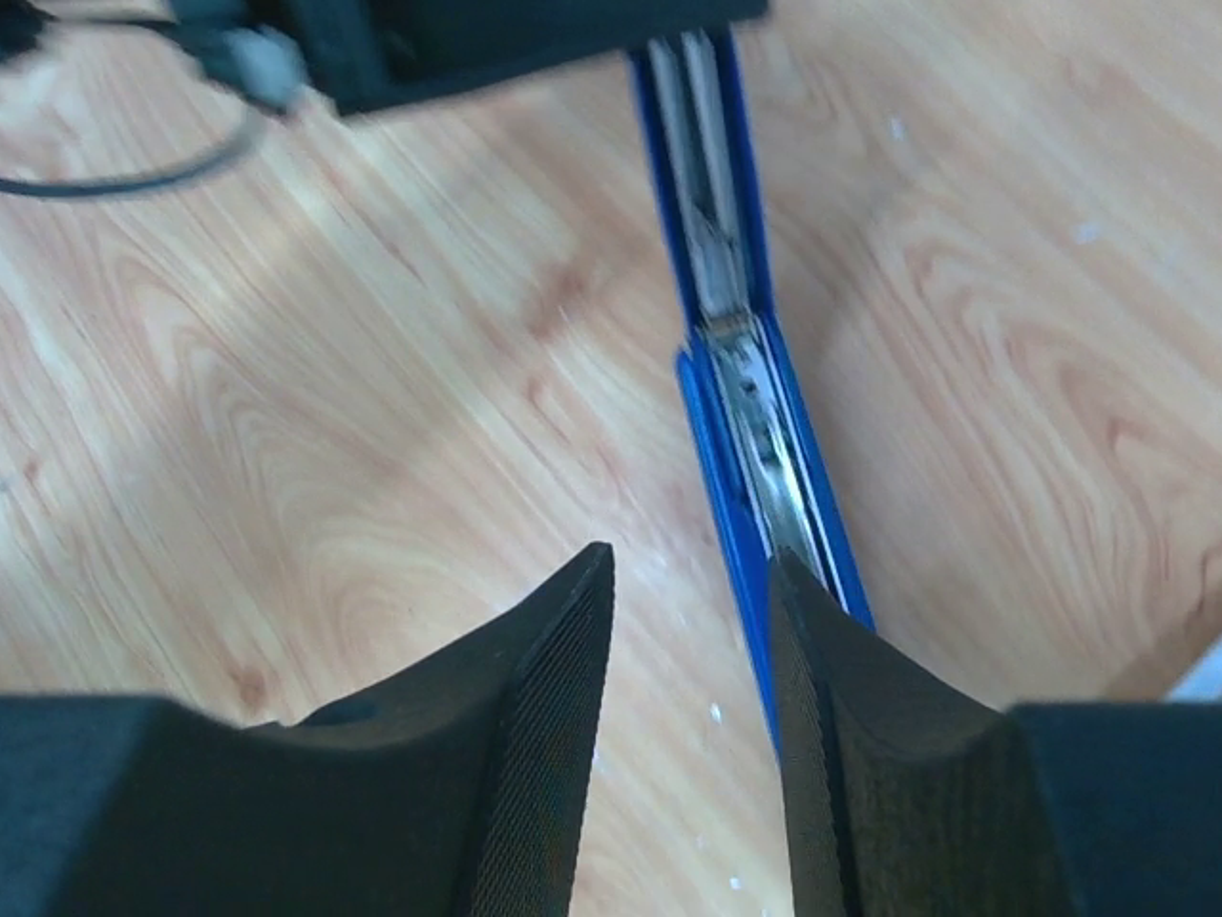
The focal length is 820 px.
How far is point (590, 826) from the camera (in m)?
0.245
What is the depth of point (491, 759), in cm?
7.0
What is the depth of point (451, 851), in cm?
6.1
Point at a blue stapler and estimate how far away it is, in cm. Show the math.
Position in the image: (766, 478)
Opposite edges: (684, 397), (794, 371)
Apparent size = √((794 - 684)² + (397 - 371)²) = 113 px
Actual size ≈ 3.0 cm
Depth = focal length · actual size / apparent size = 820 · 3.0 / 113 = 21.8 cm
